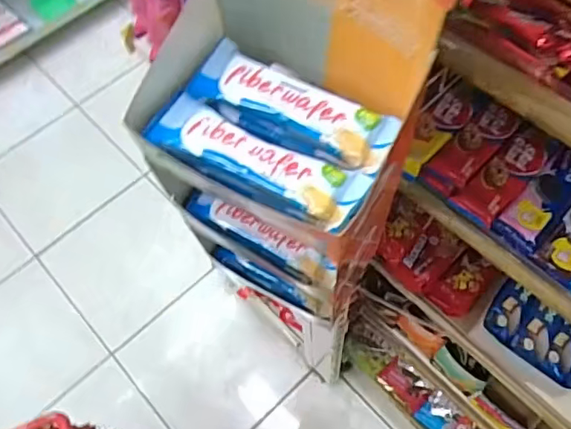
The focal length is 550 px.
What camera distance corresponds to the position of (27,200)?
68.20 inches

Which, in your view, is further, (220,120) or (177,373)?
(177,373)

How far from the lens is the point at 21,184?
175.5 cm

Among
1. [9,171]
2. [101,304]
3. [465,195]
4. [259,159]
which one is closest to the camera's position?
[259,159]

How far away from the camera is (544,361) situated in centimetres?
74.5

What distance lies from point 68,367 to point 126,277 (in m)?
0.321

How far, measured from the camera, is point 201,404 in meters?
1.365

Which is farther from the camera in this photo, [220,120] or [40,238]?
[40,238]

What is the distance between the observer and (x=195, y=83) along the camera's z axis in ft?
1.184

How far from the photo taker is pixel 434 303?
0.804 meters

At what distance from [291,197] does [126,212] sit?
4.648 ft

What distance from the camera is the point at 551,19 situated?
404 millimetres

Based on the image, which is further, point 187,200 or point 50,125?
point 50,125

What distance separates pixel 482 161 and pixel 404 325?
459 millimetres

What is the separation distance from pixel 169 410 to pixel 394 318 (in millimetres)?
683

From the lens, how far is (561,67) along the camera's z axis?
0.408 meters

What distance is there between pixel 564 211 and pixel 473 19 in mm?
256

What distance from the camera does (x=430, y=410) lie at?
3.767 feet

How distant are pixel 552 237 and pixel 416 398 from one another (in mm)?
702

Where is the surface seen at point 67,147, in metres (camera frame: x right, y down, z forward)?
(-0.734, -0.226, 1.840)

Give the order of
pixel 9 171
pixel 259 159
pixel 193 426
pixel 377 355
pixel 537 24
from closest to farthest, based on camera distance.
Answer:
pixel 259 159 < pixel 537 24 < pixel 377 355 < pixel 193 426 < pixel 9 171

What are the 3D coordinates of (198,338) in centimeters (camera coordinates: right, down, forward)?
(-22.7, 32.4, 143.2)

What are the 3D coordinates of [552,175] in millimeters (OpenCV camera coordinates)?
(292, -43, 598)
